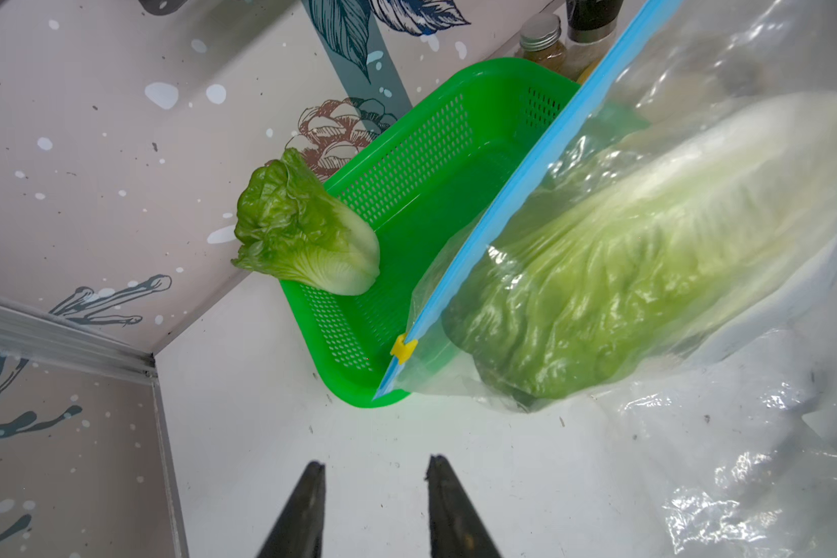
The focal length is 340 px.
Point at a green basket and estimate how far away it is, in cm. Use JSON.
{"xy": [432, 172], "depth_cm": 47.9}
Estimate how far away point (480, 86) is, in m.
0.43
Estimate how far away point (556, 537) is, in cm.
29.5
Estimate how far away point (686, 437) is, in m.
0.29
